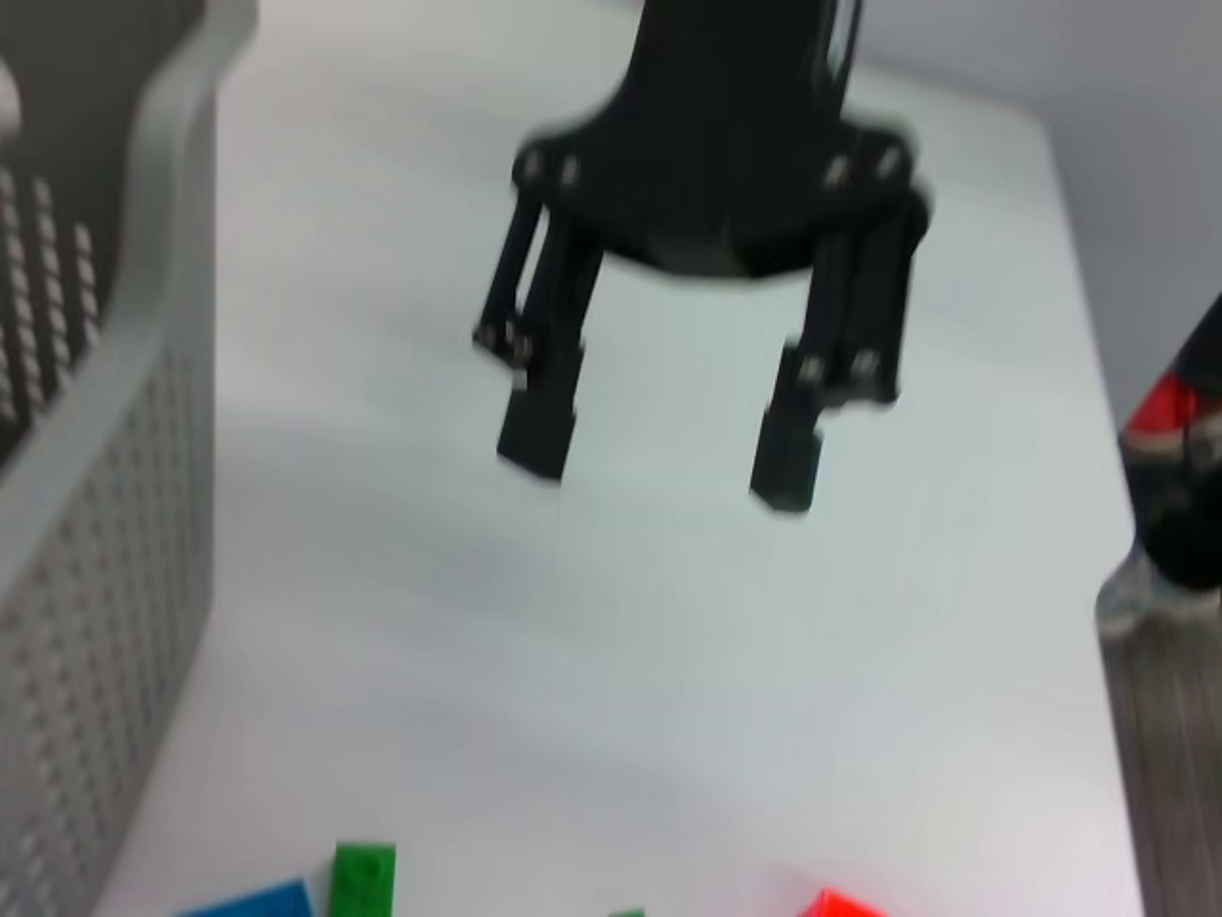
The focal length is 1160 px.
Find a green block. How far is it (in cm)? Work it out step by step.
Pixel: (363, 870)
Opposite edges: (333, 880), (394, 880)
Size in the image = 394 - 333 = 61 px
Real size ≈ 1.5 cm
Depth = focal length · real size / size in the image = 1160 · 1.5 / 61 = 28.5 cm
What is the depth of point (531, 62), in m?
0.633
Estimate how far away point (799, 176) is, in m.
0.227
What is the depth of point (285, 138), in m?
0.534
